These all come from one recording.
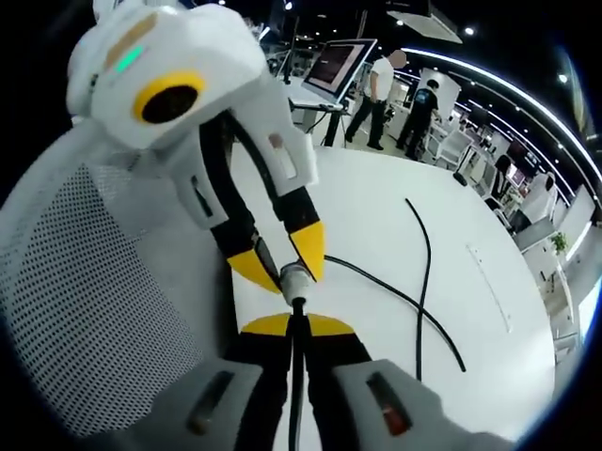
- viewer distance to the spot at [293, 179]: 10.7 cm
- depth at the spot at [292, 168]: 10.7 cm
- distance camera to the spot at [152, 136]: 6.3 cm
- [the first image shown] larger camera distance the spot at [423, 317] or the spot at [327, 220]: the spot at [327, 220]
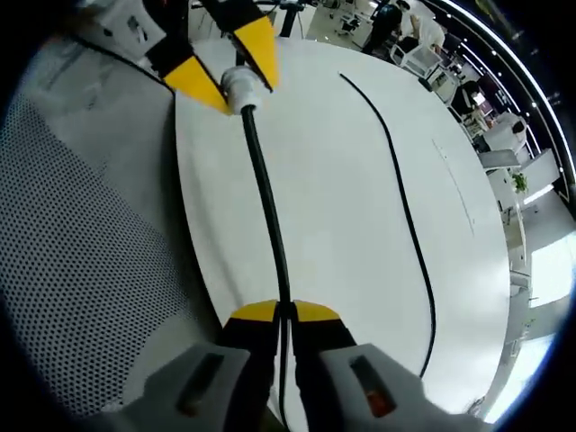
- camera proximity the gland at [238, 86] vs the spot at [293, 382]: the gland at [238, 86]
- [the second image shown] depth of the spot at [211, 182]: 19.4 cm
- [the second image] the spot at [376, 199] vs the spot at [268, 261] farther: the spot at [376, 199]
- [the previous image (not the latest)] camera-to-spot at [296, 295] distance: 12.1 cm
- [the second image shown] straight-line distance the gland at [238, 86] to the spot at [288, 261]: 15.8 cm
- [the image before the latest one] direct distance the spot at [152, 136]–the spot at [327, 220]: 32.0 cm
